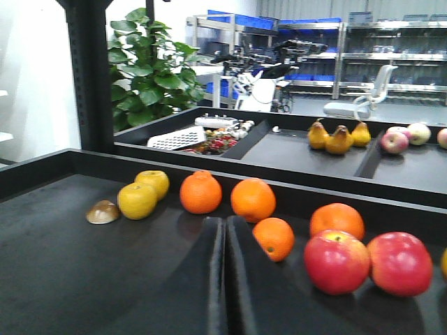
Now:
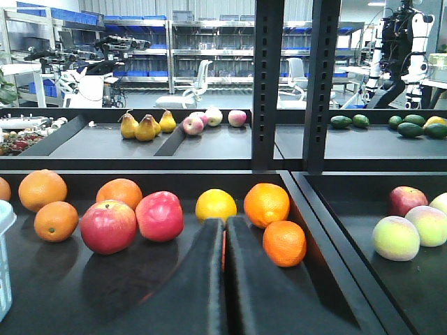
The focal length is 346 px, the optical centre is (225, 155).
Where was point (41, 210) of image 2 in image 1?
[260, 224]
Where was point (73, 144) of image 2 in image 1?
[262, 150]
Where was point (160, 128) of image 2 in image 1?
[353, 141]
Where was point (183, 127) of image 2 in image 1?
[382, 143]
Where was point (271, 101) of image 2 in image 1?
out of view
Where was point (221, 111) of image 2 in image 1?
[429, 128]
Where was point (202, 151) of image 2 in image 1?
[413, 177]
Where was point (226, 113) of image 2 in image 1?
[435, 131]
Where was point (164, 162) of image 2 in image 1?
[377, 188]
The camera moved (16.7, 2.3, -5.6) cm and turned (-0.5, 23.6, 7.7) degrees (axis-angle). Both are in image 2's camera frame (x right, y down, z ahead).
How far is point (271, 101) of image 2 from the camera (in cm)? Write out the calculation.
Match in image 1: out of view, so can't triangulate
Depth ≈ 80.5 cm
